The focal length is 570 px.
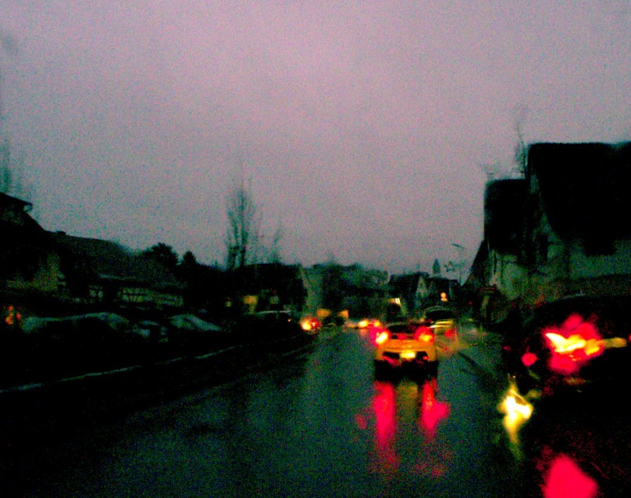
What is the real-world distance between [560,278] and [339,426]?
67.1 feet

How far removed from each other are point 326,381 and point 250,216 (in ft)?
35.4

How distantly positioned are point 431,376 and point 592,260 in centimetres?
1395

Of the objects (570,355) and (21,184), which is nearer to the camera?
(570,355)

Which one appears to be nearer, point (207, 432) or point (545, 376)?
point (207, 432)

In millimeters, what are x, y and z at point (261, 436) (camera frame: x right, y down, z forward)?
(-700, 2405, 7306)

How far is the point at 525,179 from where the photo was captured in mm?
13233

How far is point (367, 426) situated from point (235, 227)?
15.6 meters

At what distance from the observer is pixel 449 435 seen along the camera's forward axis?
22.4ft

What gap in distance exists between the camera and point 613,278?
24.6 meters

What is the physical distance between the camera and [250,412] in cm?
902

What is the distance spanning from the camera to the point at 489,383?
38.6 feet

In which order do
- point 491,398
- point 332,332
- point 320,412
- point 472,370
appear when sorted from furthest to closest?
point 332,332
point 472,370
point 491,398
point 320,412

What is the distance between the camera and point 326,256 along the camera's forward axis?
182 feet

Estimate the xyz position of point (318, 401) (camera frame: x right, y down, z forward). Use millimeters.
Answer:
(43, 2723, 10133)

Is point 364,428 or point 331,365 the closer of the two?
point 364,428

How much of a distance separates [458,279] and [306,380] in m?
56.0

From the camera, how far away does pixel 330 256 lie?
55768 mm

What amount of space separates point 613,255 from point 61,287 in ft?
124

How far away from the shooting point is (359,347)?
1528 centimetres

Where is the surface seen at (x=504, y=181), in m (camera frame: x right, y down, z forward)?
(4.65, -1.63, 13.76)

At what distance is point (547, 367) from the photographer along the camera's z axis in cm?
796

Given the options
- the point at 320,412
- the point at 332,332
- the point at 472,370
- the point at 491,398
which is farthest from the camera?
the point at 332,332
